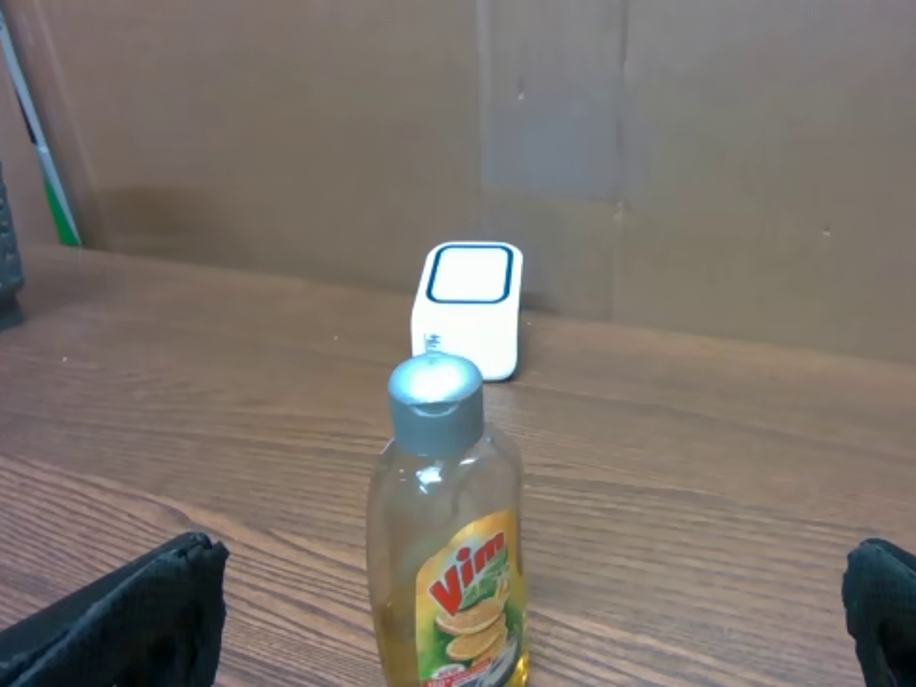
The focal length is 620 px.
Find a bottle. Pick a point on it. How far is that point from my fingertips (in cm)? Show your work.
Where the fingertips would meet: at (548, 568), depth ≈ 9.5 cm
Bottle: at (449, 554), depth ≈ 21.7 cm
Ahead = object depth − fingertip depth = 21.7 − 9.5 = 12.2 cm
Right of the fingertips ≈ -3.5 cm
Down from the fingertips ≈ 4.0 cm
Straight-line distance = √(ahead² + right² + down²) = √(12.2² + (-3.5)² + 4.0²) = 13.3 cm
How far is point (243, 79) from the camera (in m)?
0.711
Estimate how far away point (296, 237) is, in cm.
77.5
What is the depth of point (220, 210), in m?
0.809
